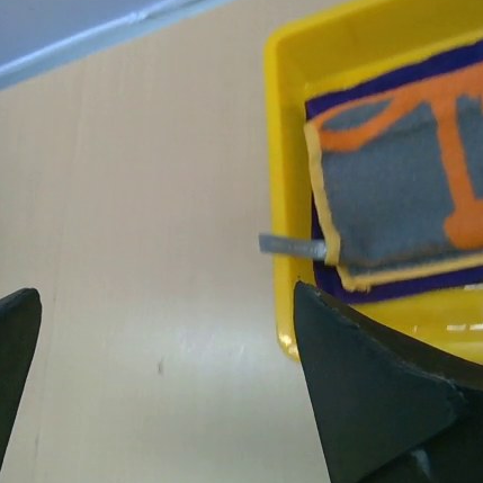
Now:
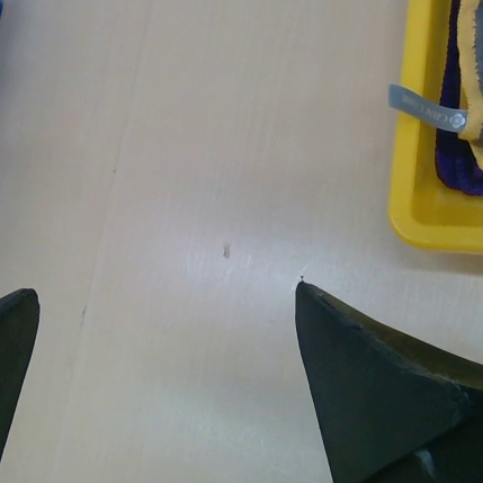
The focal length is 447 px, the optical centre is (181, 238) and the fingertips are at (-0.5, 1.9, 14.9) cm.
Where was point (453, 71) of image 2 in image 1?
[314, 208]
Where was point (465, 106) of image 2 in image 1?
[324, 237]
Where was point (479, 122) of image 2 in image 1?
[335, 250]
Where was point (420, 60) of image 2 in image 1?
[282, 207]
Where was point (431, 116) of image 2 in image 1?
[298, 251]
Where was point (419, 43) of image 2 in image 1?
[281, 193]
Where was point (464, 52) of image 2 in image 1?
[317, 194]
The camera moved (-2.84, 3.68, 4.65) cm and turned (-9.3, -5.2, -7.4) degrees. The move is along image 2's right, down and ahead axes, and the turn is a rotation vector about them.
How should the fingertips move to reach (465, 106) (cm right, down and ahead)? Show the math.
Match in image 1: (324, 237)
Lens distortion: small
Without the rotation = (324, 237) rotated by (9.3, 5.2, 7.4) degrees = (376, 185)
Parallax in x = 376 − 465 = -89 px
Pixels from centre = 376 − 181 = 195 px
Depth = (focal length × move right − pixels from centre × move ahead) ÷ parallax = (447 × (-2.84) − 195 × 4.65) ÷ (-89) = (-1269.48 − 906.75) ÷ (-89) = -2176.23 ÷ (-89) = 24.5 cm
Right of the camera ≈ 15.8 cm
Down from the camera ≈ -7.4 cm
Offset = (right, down, depth) − fingertips = (15.8, -7.4, 24.5) − (-0.5, 1.9, 14.9) = (16.3, -9.3, 9.6) cm
Is that point where the fingertips would close? no
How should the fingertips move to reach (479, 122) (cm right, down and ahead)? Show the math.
Match in image 1: (335, 250)
Lens distortion: small
Without the rotation = (335, 250) rotated by (9.3, 5.2, 7.4) degrees = (385, 200)
Parallax in x = 385 − 479 = -94 px
Pixels from centre = 385 − 181 = 204 px
Depth = (focal length × move right − pixels from centre × move ahead) ÷ parallax = (447 × (-2.84) − 204 × 4.65) ÷ (-94) = (-1269.48 − 948.6) ÷ (-94) = -2218.08 ÷ (-94) = 23.6 cm
Right of the camera ≈ 16.0 cm
Down from the camera ≈ -6.2 cm
Offset = (right, down, depth) − fingertips = (16.0, -6.2, 23.6) − (-0.5, 1.9, 14.9) = (16.5, -8.1, 8.7) cm
Is that point where the fingertips would close? no
